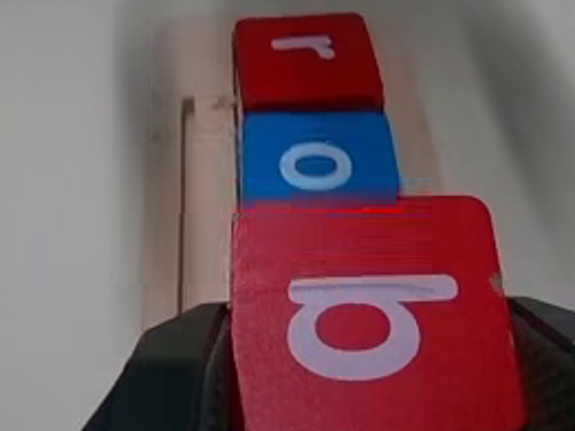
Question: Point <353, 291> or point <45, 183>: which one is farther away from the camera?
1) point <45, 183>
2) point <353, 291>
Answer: 1)

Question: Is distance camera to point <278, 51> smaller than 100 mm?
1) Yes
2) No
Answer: 2)

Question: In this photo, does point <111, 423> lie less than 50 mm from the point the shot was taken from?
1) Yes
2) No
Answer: 2)

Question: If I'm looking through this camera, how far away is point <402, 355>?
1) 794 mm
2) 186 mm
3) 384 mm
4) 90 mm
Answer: 4)

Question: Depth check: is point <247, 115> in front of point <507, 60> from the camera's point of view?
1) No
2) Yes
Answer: 2)

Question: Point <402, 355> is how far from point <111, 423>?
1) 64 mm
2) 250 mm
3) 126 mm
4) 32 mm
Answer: 4)

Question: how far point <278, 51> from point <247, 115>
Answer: 17 mm

